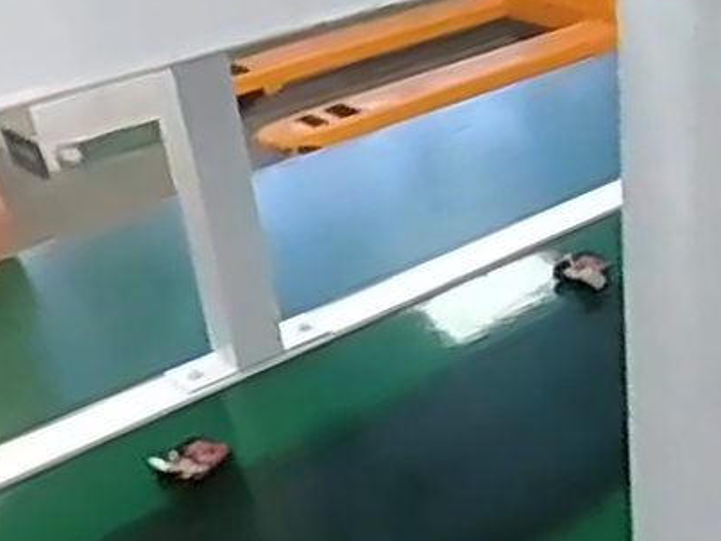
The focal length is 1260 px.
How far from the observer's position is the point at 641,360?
56.5cm

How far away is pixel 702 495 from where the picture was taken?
1.913 ft

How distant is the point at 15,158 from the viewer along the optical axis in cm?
287.3

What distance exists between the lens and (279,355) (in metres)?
0.948

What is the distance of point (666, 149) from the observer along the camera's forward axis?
507mm

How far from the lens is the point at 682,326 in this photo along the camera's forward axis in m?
0.544

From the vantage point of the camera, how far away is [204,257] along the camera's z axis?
2.953ft

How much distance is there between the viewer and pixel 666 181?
1.687ft

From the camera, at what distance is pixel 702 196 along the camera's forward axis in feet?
1.677
